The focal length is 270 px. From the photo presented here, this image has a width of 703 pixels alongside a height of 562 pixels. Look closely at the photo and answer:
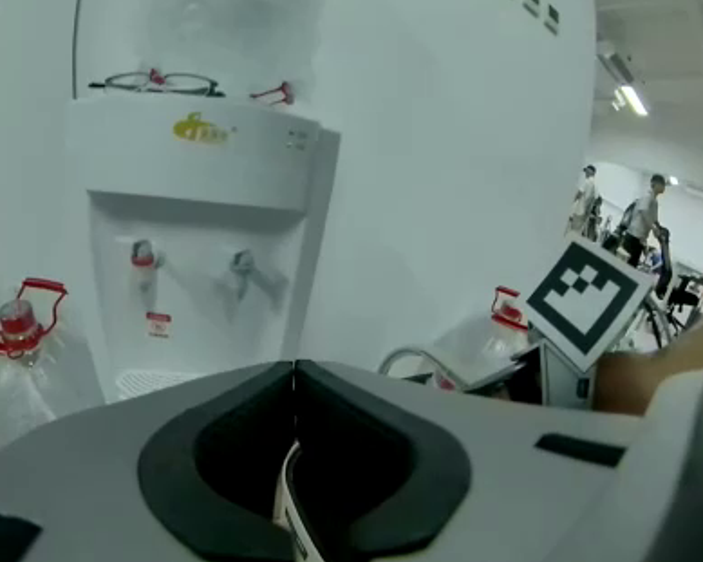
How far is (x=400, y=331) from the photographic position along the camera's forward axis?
84.7 cm

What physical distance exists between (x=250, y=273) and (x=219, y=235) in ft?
0.207

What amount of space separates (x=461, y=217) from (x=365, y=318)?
38.2 cm

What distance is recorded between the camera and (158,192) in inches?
8.28

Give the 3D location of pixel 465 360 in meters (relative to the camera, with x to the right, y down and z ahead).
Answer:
(0.333, 0.234, 0.795)

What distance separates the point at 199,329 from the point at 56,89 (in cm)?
51.0

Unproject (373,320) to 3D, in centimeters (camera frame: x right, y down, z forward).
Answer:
(6.1, 11.2, 78.1)

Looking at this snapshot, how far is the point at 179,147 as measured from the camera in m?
0.200

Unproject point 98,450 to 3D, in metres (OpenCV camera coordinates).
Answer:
(-0.056, 0.044, 0.044)

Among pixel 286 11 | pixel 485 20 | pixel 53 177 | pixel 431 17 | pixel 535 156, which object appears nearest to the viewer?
pixel 286 11

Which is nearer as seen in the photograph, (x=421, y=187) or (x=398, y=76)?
(x=398, y=76)

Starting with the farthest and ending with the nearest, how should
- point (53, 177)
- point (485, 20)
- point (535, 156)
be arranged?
point (535, 156)
point (485, 20)
point (53, 177)

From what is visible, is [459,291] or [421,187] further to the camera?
[459,291]

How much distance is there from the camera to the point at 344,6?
380mm

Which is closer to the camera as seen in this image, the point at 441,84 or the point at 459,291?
the point at 441,84

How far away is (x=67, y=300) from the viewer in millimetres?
328

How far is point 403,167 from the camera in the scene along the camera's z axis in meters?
0.596

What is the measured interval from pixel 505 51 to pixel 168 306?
96.3 centimetres

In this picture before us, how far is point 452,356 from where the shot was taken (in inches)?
32.98

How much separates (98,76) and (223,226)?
1.343ft

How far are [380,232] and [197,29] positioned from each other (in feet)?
1.768

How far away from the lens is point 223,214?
0.861 feet

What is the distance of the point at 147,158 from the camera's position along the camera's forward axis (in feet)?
0.628
